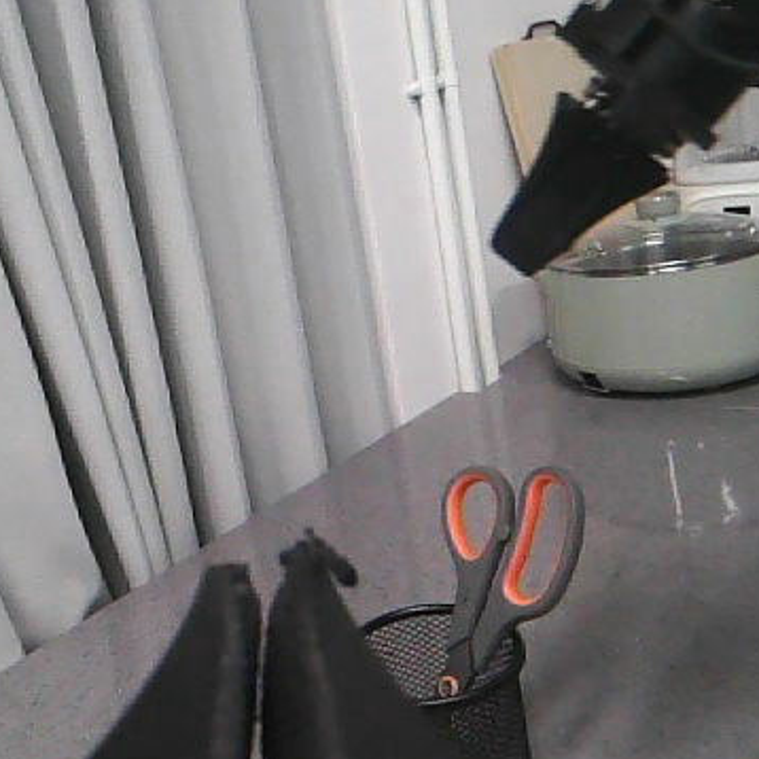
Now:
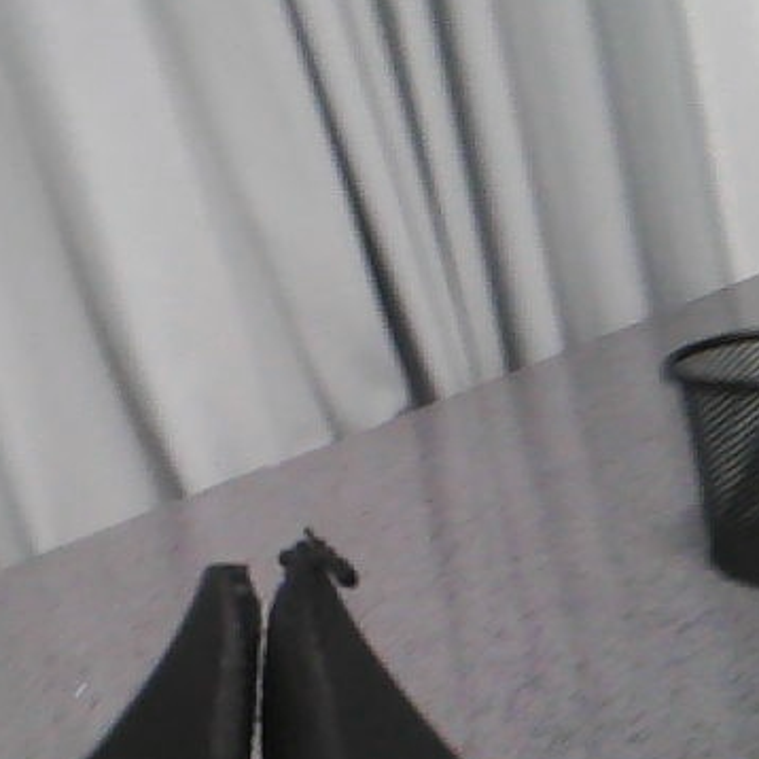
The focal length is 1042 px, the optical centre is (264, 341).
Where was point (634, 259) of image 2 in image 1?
[311, 417]
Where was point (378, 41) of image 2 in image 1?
[61, 237]
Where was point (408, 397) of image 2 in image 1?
[100, 589]
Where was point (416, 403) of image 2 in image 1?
[109, 596]
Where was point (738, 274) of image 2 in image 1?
[402, 415]
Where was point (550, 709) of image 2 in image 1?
out of view
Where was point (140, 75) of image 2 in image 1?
out of view
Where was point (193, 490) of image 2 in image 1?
out of view
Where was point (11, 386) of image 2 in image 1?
out of view
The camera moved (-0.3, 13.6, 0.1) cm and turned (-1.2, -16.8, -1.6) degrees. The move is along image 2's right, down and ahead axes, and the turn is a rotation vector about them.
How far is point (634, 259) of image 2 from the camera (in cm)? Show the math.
In image 1: (311, 417)
Lens distortion: small
Without the rotation = (311, 417) rotated by (1.2, 16.8, 1.6) degrees = (628, 405)
Parallax in y = 405 - 259 = 146 px
Pixels from centre = 405 - 341 = 64 px
Depth = (focal length * move down - pixels from centre * move ahead) / parallax = (1042 * 13.6 - 64 * 0.1) / 146 = (14171.2 - 6.4) / 146 = 14164.8 / 146 = 97.0 cm
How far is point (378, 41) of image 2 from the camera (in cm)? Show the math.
In image 1: (61, 237)
Lens distortion: small
Without the rotation = (61, 237) rotated by (1.2, 16.8, 1.6) degrees = (373, 215)
Parallax in y = 215 - 41 = 174 px
Pixels from centre = 215 - 341 = -126 px
Depth = (focal length * move down - pixels from centre * move ahead) / parallax = (1042 * 13.6 - (-126) * 0.1) / 174 = (14171.2 - (-12.6)) / 174 = 14183.8 / 174 = 81.5 cm
